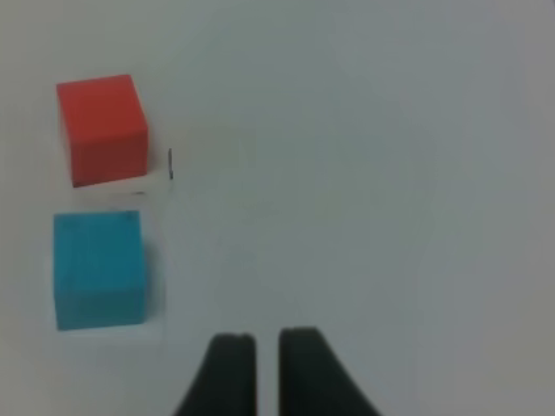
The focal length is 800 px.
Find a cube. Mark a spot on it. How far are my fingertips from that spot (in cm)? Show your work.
Where the fingertips would meet: at (250, 369), depth ≈ 12.0 cm
Cube: at (97, 248), depth ≈ 36.3 cm
Forward = object depth − fingertip depth = 36.3 − 12.0 = 24.3 cm
Right of the fingertips ≈ -6.4 cm
Down from the fingertips ≈ 0.6 cm
Total distance = √(forward² + right² + down²) = √(24.3² + (-6.4)² + 0.6²) = 25.1 cm
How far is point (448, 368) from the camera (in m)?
0.39
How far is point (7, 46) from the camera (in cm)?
48.2
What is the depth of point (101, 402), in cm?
35.7
